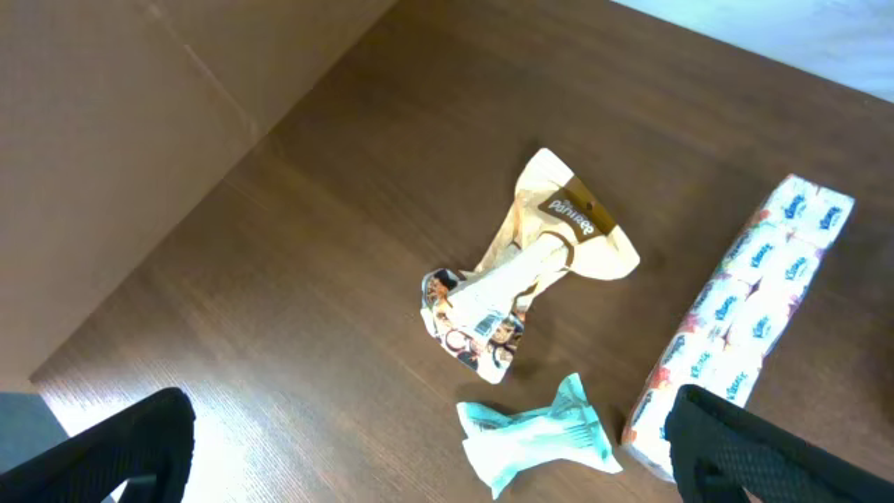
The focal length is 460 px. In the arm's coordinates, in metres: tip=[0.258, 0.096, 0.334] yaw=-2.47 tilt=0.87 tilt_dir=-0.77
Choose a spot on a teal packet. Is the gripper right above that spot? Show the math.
Teal packet: at (535, 438)
Spot straight below the gripper: (503, 439)
Gap right in the image ≈ 0.025 m
Gap up in the image ≈ 0.001 m
Image right, in the arm's axes = (cos(yaw), sin(yaw)) = (cos(-2.47), sin(-2.47)) = (-0.783, -0.622)
Image up, in the arm's axes = (-sin(yaw), cos(yaw)) = (0.622, -0.783)
Move = gap right × image right + gap up × image up = 0.025 × (-0.783, -0.622) + 0.001 × (0.622, -0.783) = (-0.019, -0.016) m
Target = tip + move = (0.258, 0.096) + (-0.019, -0.016) = (0.239, 0.080) m
Length of the move = √((-0.019)² + (-0.016)²) = 0.025 m
Lined up (within 0.02 m)? 0.025 ≥ 0.02, so no
